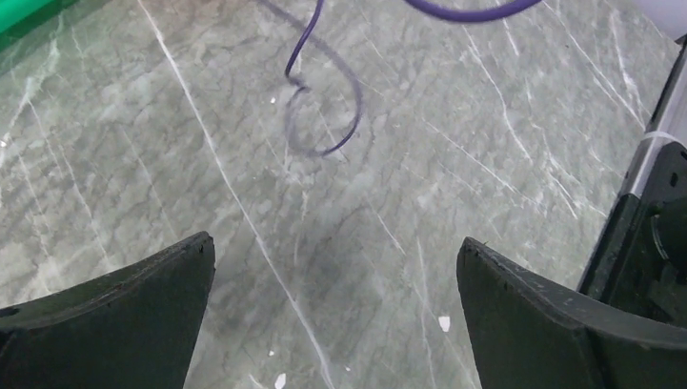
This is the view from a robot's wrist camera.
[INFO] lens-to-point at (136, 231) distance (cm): 22.5
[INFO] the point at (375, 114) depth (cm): 29.4
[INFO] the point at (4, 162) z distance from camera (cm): 21.7
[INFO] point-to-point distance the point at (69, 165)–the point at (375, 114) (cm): 19.1
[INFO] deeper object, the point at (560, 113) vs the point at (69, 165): point at (560, 113)
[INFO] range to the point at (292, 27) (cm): 29.8
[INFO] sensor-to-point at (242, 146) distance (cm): 25.8
